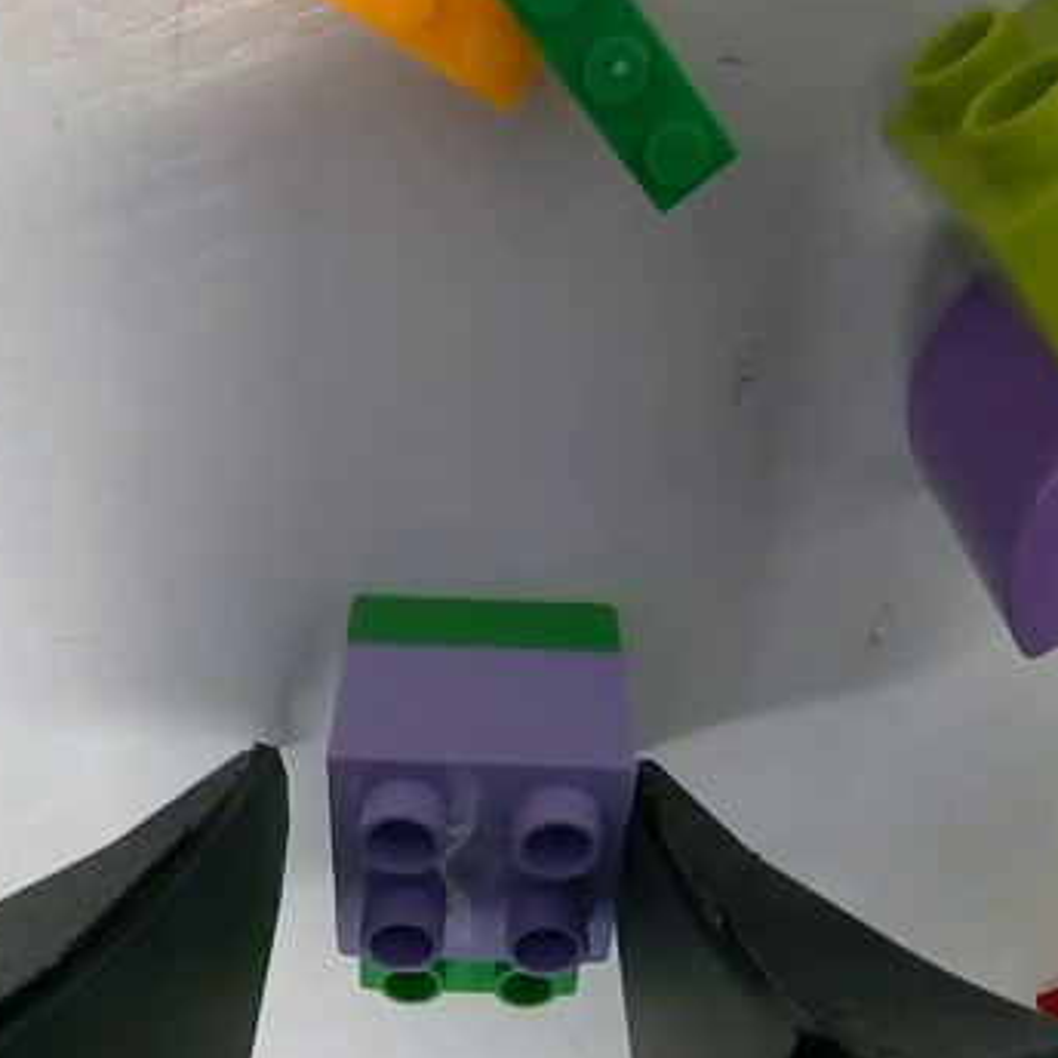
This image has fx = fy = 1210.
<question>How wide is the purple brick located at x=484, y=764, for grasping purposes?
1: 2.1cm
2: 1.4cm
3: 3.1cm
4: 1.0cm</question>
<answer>3</answer>
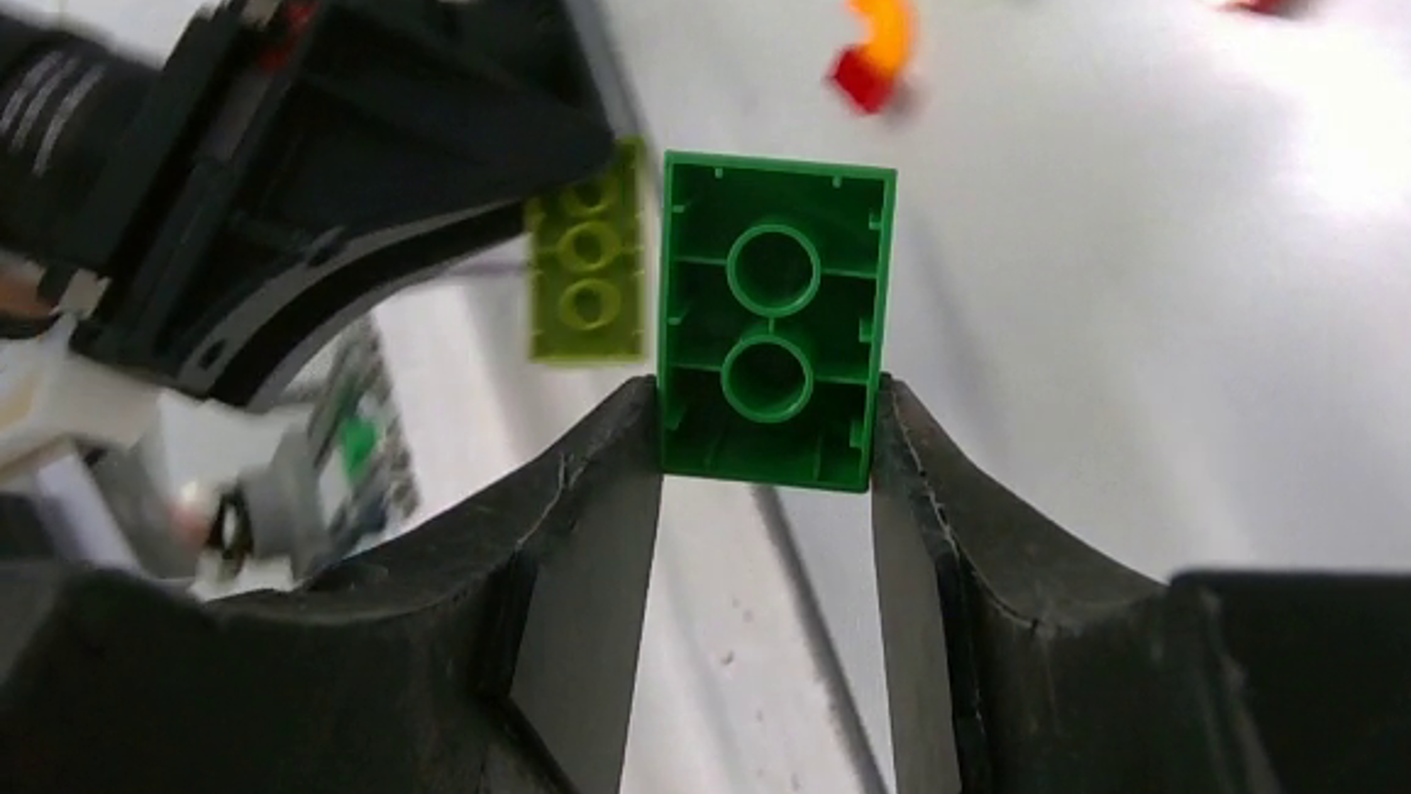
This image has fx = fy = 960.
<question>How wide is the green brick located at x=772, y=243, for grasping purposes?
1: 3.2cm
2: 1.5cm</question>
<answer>1</answer>
